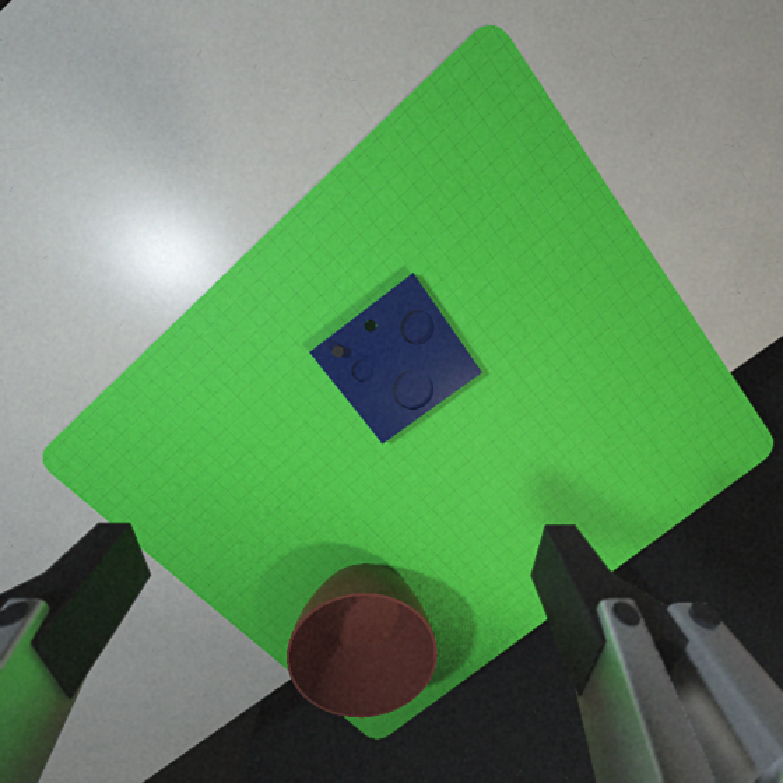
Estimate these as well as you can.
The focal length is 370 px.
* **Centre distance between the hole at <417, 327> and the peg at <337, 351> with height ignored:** 6 cm
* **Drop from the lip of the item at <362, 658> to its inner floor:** 5 cm
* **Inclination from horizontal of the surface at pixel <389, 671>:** 73 degrees
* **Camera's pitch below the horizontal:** 77 degrees
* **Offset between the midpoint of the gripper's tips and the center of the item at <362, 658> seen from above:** 22 cm
